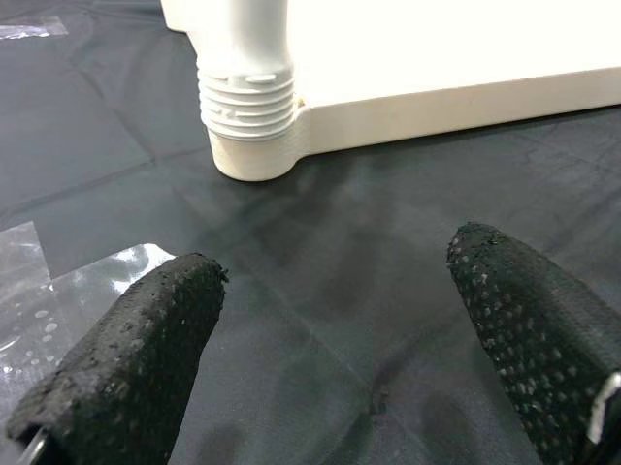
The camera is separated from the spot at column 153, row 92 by 32.7 centimeters.
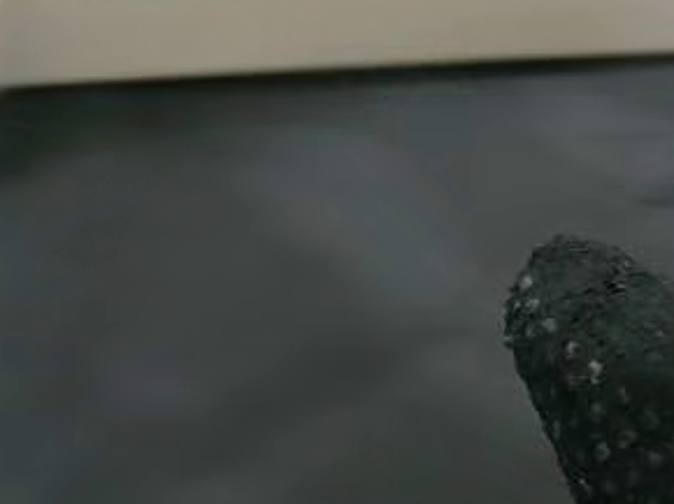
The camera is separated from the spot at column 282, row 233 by 24.2 centimeters.
